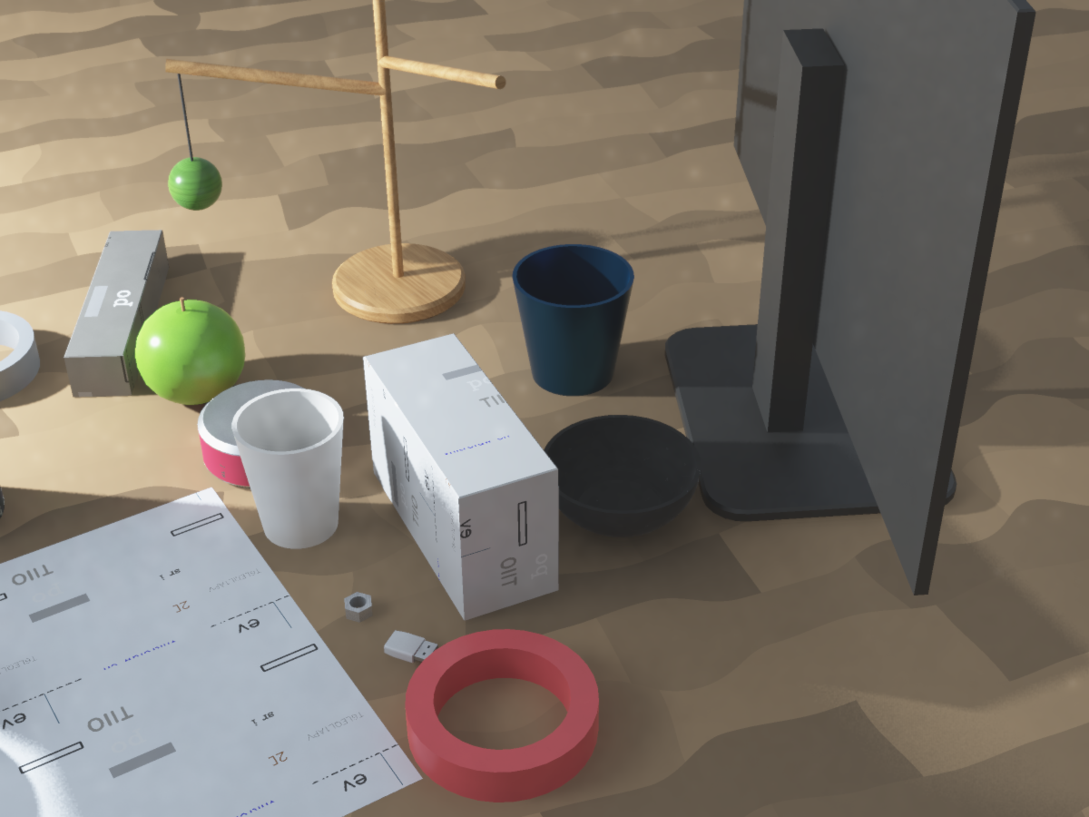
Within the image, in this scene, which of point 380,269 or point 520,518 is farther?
point 380,269

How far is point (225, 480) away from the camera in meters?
1.058

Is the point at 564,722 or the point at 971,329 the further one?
the point at 564,722

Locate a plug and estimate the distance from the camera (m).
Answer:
(408, 646), 0.928 m

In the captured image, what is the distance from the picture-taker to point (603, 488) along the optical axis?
1051mm

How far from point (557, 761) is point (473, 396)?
24.5 cm

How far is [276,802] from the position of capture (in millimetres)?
845

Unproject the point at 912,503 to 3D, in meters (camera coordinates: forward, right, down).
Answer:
(0.850, 0.198, 0.051)

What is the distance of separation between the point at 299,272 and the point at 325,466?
349mm

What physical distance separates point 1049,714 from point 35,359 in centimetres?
74.7

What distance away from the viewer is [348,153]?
4.770 feet

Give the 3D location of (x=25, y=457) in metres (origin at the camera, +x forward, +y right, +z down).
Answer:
(1.090, -0.358, 0.034)

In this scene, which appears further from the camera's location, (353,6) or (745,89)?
(353,6)

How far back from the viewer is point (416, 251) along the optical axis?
50.50 inches

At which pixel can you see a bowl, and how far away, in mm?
(623, 474), 1059 mm

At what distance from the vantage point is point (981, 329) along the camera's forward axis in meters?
1.210

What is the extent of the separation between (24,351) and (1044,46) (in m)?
1.074

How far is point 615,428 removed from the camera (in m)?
1.057

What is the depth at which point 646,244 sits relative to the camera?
4.321 feet
